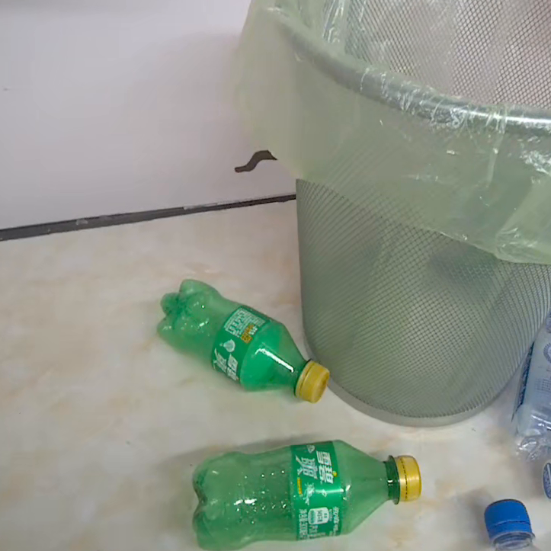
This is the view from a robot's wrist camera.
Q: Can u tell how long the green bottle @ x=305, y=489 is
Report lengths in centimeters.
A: Around 15.6 cm, longest side.
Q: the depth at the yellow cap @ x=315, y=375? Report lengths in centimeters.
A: The camera is 42.2 cm from the yellow cap @ x=315, y=375.
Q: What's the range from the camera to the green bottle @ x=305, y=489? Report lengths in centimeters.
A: About 34.1 cm.
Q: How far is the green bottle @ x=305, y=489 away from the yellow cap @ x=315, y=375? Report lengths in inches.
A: Just about 4.0 in.
